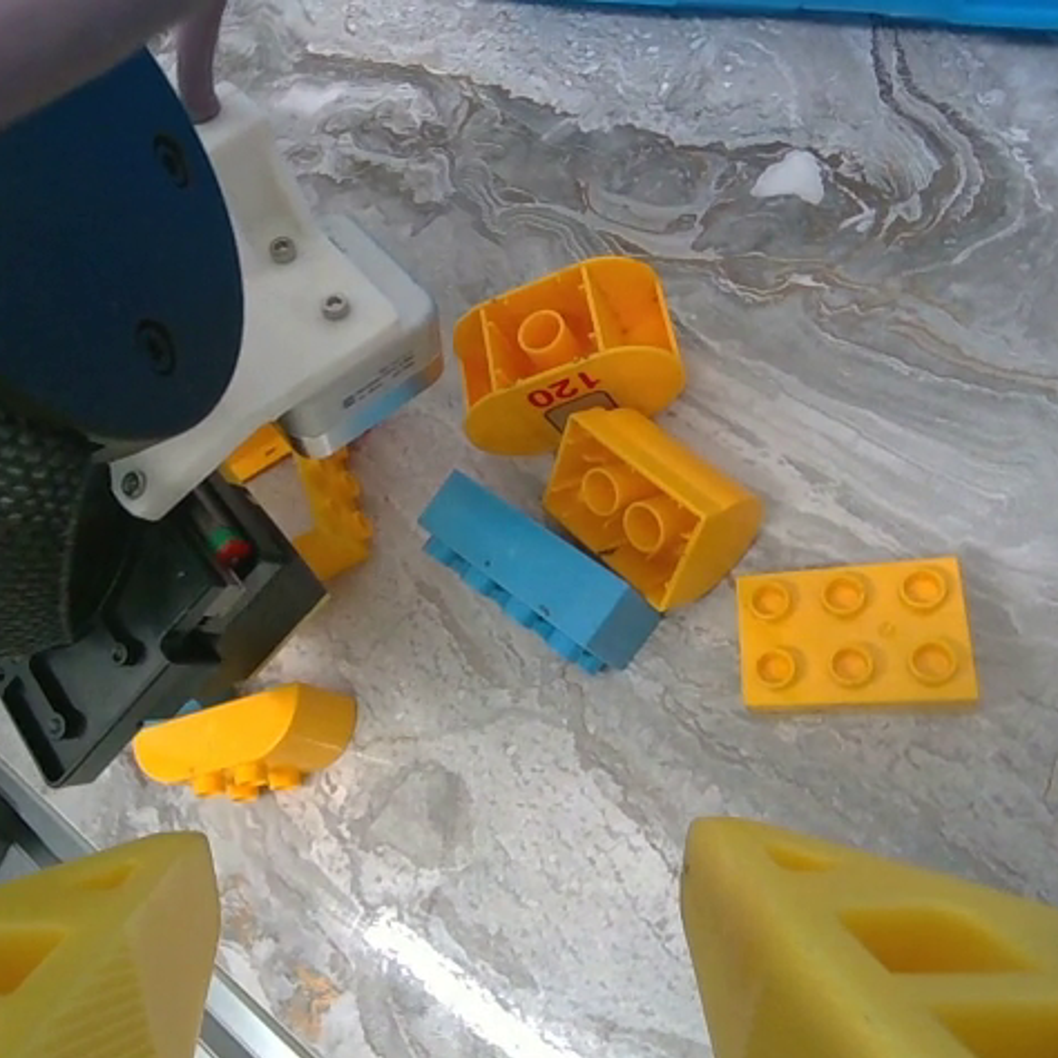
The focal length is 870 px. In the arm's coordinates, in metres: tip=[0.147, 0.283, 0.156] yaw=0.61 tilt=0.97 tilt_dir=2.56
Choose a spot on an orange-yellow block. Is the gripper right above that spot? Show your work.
Orange-yellow block: pixel (849, 635)
Spot straight below the gripper: (736, 898)
Error right in the picture ~ 0.037 m
Error up in the picture ~ 0.053 m
Picture right, in the arm's axes = (cos(yaw), sin(yaw)) = (cos(0.61), sin(0.61)) = (0.820, 0.573)
Picture up, in the arm's axes = (-sin(yaw), cos(yaw)) = (-0.573, 0.820)
Move = error right * picture right + error up * picture up = 0.037 * (0.820, 0.573) + 0.053 * (-0.573, 0.820) = (0.000, 0.065) m
Target = tip + move = (0.147, 0.283) + (0.000, 0.065) = (0.147, 0.348) m
Length of the move = sqrt(0.000**2 + 0.065**2) = 0.065 m
Lined up (within 0.02 m)? 0.065 >= 0.02, so no
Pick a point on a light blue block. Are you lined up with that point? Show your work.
Light blue block: pixel (503, 552)
Spot straight below the gripper: (736, 898)
Error right in the picture ~ -0.039 m
Error up in the picture ~ 0.086 m
Picture right, in the arm's axes = (cos(yaw), sin(yaw)) = (cos(0.61), sin(0.61)) = (0.820, 0.573)
Picture up, in the arm's axes = (-sin(yaw), cos(yaw)) = (-0.573, 0.820)
Move = error right * picture right + error up * picture up = -0.039 * (0.820, 0.573) + 0.086 * (-0.573, 0.820) = (-0.081, 0.048) m
Target = tip + move = (0.147, 0.283) + (-0.081, 0.048) = (0.066, 0.331) m
Length of the move = sqrt((-0.081)**2 + 0.048**2) = 0.094 m
Lined up (within 0.02 m)? 0.094 >= 0.02, so no
